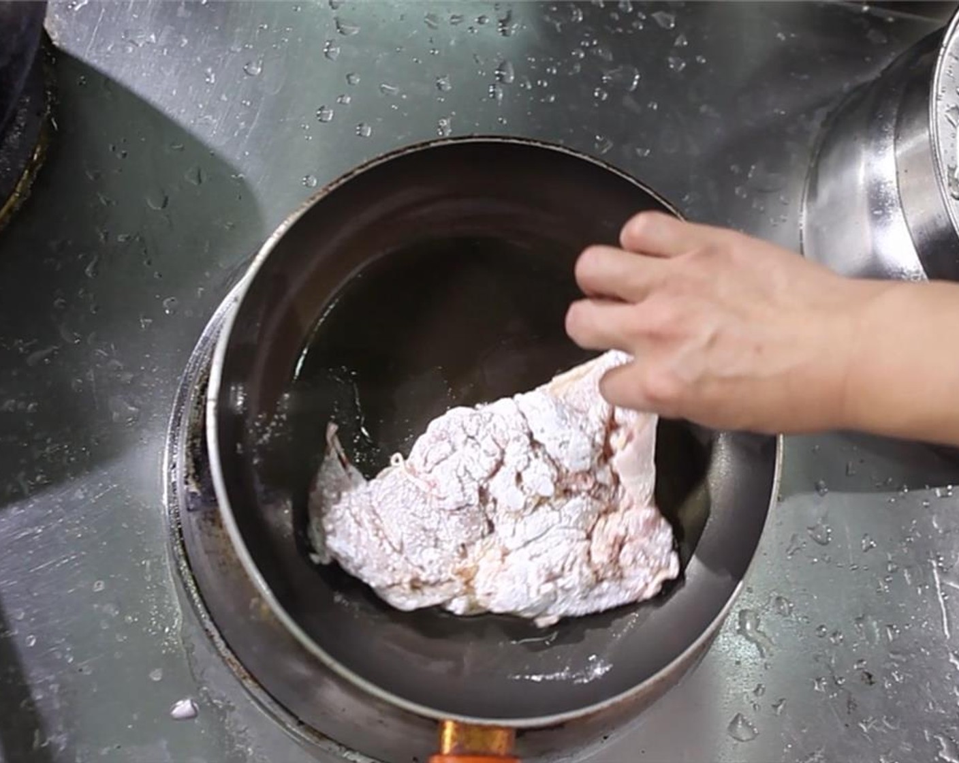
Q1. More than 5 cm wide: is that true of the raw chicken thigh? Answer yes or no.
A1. yes

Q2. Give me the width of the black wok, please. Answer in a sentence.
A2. The black wok has a width of 26.0 cm.

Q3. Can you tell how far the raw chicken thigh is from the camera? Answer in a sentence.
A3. The raw chicken thigh lies at roughly 63.7 cm from the camera.

